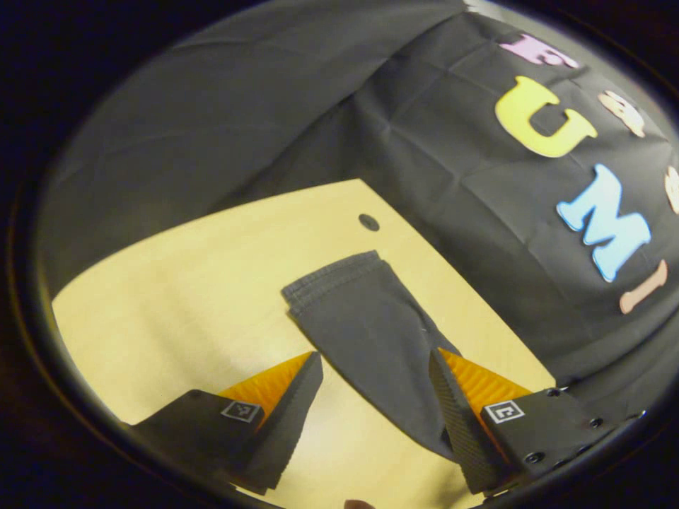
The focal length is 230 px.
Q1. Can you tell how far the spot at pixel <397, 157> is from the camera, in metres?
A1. approximately 0.853m

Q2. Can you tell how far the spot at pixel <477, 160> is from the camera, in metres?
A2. approximately 0.649m

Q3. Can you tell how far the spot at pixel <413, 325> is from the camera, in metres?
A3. approximately 0.411m

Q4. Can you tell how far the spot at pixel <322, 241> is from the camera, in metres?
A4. approximately 0.474m

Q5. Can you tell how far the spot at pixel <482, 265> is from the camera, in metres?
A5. approximately 0.734m

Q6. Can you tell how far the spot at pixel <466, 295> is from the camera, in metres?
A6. approximately 0.606m

